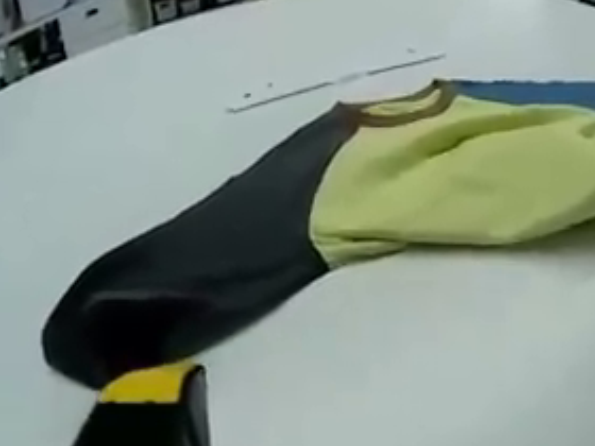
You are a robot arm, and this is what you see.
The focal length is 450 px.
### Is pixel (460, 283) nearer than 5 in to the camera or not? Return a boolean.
false

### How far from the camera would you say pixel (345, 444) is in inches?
8.2 in

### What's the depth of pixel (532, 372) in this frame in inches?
8.1 in

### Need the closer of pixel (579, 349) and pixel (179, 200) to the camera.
pixel (579, 349)

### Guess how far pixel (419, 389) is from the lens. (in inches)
8.6 in

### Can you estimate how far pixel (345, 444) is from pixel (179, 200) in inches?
10.6 in

